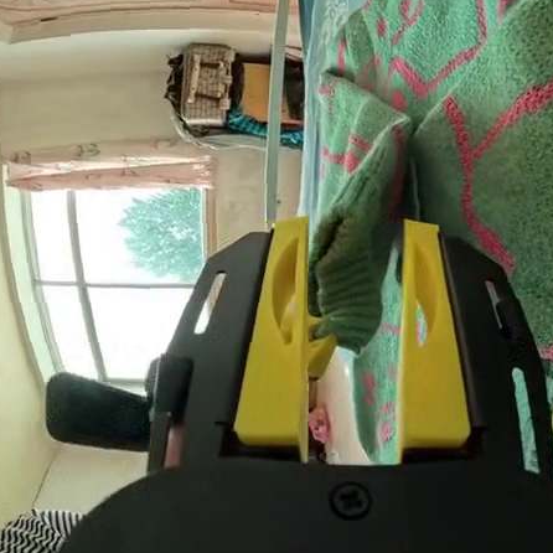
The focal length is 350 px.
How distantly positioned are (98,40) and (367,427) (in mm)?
2839

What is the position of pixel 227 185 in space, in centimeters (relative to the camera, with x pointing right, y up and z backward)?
(-51.9, 91.0, -347.0)

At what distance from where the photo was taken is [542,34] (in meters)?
0.11

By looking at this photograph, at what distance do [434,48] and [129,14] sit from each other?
239.8cm

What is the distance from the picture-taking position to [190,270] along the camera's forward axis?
157.13 inches

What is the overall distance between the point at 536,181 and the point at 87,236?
4.39 m

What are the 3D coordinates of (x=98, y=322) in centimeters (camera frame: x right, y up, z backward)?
(-231.9, -63.4, -429.3)

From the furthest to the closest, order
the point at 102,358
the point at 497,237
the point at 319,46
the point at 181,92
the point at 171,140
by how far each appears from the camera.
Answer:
the point at 102,358 → the point at 171,140 → the point at 181,92 → the point at 319,46 → the point at 497,237

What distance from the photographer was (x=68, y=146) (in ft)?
10.41

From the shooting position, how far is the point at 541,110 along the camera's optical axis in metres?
0.13

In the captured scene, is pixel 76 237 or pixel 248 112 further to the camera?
pixel 76 237

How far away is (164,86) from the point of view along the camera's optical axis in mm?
3006

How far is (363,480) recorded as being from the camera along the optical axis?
0.165 feet

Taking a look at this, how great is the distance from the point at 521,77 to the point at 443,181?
110 mm

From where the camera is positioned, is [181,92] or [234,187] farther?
[234,187]

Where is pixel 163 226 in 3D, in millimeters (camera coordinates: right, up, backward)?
(-1273, 526, -3783)

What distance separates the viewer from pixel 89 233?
3.81m

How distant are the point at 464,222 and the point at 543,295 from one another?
0.285 ft

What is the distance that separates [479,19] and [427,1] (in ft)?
0.30

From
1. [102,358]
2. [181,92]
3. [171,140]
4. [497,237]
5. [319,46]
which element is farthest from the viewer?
[102,358]

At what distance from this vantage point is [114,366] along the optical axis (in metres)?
4.56

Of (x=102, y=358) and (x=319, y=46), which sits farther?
(x=102, y=358)

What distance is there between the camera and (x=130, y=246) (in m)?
3.88
